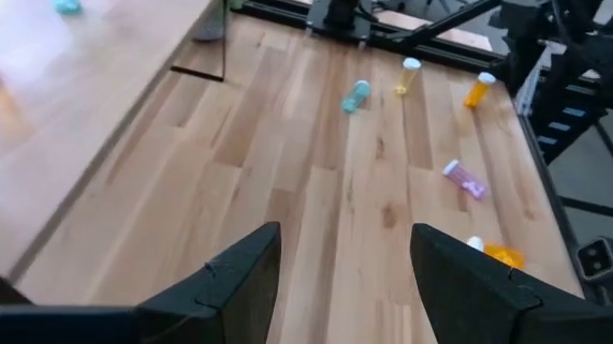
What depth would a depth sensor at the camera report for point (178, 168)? 16.8 inches
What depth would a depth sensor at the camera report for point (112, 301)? 12.8 inches
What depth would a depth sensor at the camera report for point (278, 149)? 18.7 inches
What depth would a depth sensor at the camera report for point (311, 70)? 23.8 inches
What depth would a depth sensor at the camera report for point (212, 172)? 17.1 inches
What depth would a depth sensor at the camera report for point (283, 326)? 13.3 inches
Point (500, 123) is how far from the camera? 23.7 inches
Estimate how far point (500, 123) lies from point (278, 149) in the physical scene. 16.0 inches
